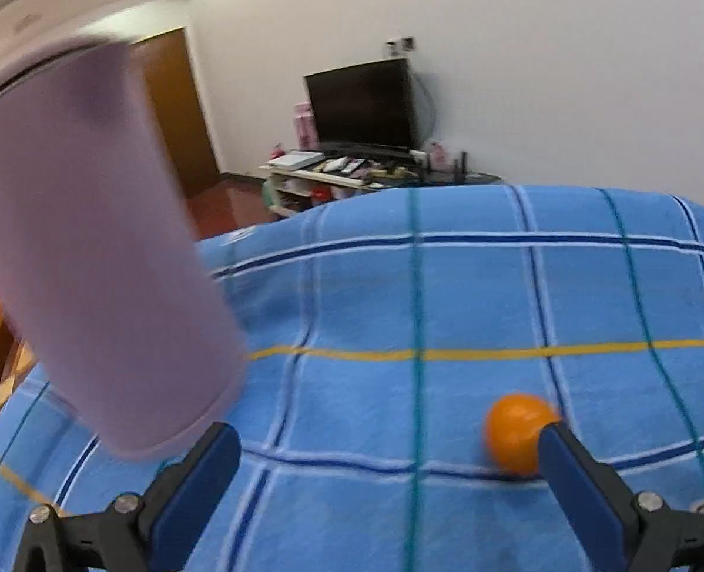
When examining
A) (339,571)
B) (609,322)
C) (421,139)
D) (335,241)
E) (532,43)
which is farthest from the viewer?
(421,139)

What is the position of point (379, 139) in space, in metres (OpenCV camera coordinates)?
(0.123, -0.737, 1.699)

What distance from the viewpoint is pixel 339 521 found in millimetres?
134

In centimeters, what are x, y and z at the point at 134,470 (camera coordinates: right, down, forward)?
(-14.2, 11.0, 17.5)

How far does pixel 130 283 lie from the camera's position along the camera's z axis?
151 mm

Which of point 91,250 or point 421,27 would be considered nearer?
point 91,250

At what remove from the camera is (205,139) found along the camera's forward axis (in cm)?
382.0

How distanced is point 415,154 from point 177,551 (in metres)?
1.605

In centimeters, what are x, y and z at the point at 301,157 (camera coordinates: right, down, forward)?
(-31.9, -78.3, 208.9)

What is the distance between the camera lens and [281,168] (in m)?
2.078

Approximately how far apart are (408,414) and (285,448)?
67 millimetres

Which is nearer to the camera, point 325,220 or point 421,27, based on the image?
point 325,220

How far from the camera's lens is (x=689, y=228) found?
19.2 centimetres

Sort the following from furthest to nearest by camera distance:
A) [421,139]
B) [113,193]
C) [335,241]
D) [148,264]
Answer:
1. [421,139]
2. [335,241]
3. [148,264]
4. [113,193]

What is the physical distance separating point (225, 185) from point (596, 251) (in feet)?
14.174

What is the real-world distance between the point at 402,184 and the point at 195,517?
1442 mm

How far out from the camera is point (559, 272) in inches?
8.33

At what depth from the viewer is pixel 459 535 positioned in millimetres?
118

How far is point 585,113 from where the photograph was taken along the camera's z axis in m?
0.983

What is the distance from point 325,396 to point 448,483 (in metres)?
0.085

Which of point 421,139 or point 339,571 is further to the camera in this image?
point 421,139

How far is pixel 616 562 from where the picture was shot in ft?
0.143

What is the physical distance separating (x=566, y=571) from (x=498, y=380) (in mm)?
113
